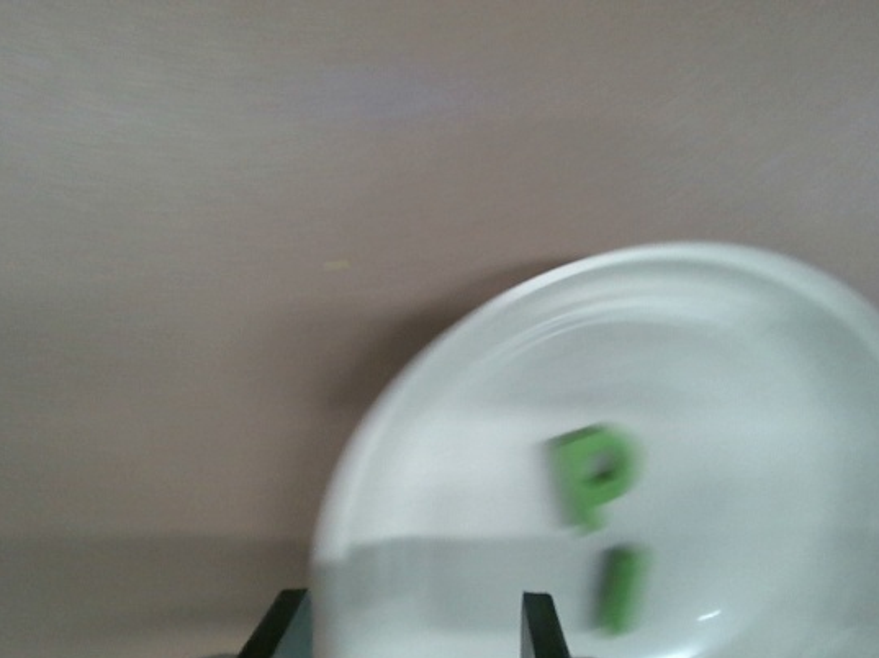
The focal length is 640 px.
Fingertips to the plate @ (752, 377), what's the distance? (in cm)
12.8
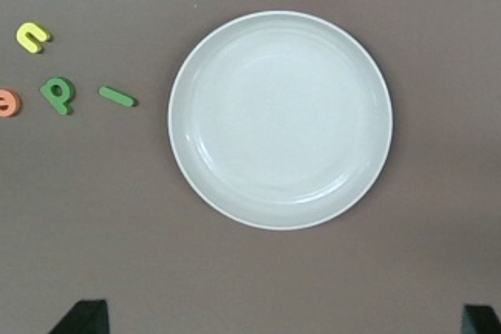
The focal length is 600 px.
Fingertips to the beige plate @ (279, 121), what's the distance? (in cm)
39.1
